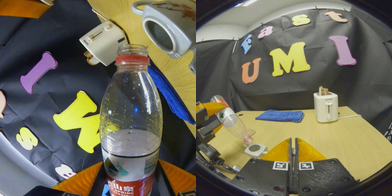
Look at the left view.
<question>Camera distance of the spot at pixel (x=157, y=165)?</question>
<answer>Close to 10.6 centimetres.</answer>
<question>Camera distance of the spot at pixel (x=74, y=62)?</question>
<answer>Close to 64.0 centimetres.</answer>
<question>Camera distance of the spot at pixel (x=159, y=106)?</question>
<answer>Close to 9.5 centimetres.</answer>
